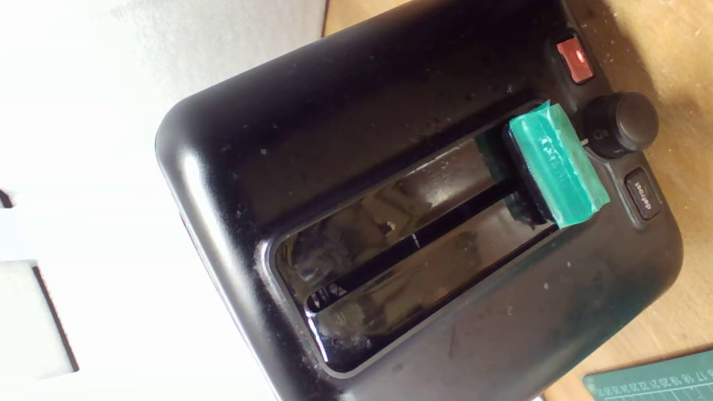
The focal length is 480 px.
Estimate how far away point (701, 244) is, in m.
0.241
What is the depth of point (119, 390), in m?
0.453
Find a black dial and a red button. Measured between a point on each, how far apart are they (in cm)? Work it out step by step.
Black dial: at (620, 113), depth ~ 20.4 cm
Red button: at (571, 50), depth ~ 22.2 cm
Offset in the image plane ~ 3.4 cm
Depth offset = 22.2 - 20.4 = 1.8 cm
Straight-line distance = sqrt(offset in the image plane**2 + depth offset**2) = sqrt(3.4**2 + 1.8**2) = 3.8 cm
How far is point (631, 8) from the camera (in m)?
0.224
